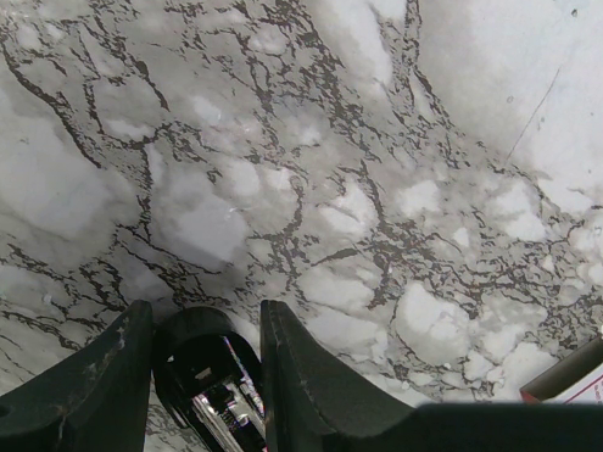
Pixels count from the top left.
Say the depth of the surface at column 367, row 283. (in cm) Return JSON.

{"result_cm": 17.5}

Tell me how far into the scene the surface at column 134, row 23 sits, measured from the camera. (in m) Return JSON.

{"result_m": 0.127}

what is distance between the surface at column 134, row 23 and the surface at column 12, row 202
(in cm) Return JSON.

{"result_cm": 5.4}

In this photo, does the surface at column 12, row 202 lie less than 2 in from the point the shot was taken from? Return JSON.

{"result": false}

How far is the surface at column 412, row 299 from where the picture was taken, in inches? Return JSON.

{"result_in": 7.2}

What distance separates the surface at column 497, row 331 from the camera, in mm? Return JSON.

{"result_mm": 203}

